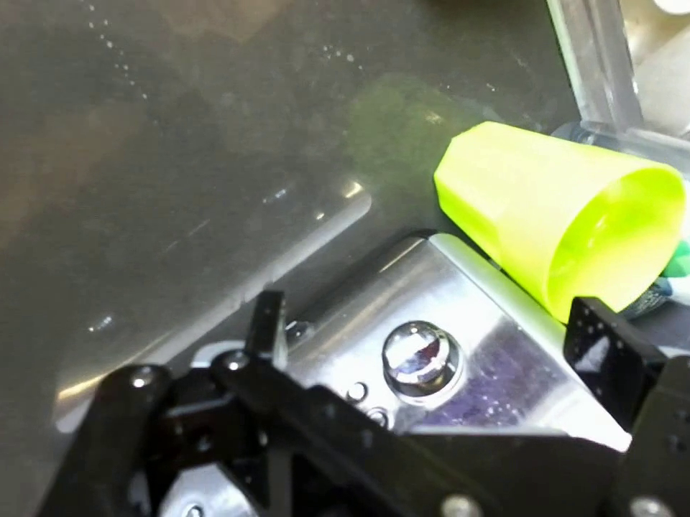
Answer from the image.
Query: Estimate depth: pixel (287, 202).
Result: 30.4 centimeters
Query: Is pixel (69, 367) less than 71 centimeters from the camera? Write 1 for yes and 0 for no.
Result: 1
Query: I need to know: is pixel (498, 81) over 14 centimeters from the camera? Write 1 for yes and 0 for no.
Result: 1
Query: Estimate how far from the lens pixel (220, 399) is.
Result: 10.9 centimeters
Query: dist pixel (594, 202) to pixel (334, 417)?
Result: 23.1 centimeters
